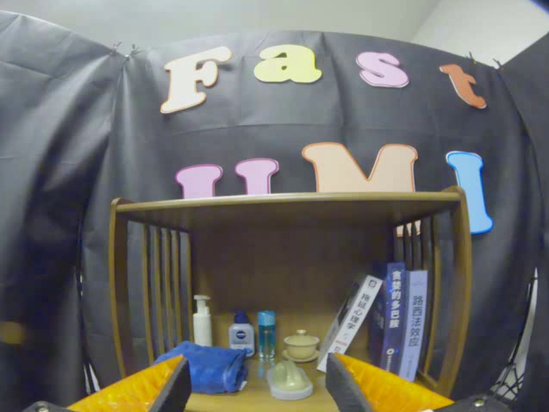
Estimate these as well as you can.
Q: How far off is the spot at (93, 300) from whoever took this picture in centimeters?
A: ~65.6 cm.
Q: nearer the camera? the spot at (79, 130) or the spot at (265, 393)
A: The spot at (265, 393).
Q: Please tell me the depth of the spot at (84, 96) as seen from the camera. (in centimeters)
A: ~76.4 cm.
